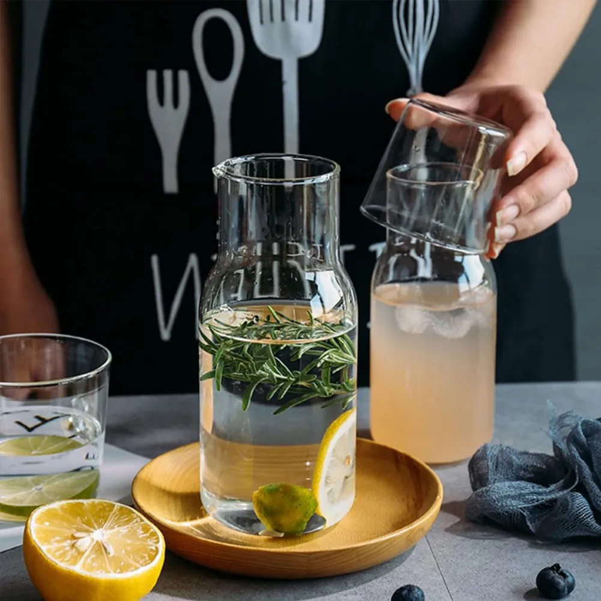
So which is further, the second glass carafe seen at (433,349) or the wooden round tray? The second glass carafe.
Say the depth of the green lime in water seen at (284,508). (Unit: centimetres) 88.0 centimetres.
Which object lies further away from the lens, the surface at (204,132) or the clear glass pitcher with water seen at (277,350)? The surface at (204,132).
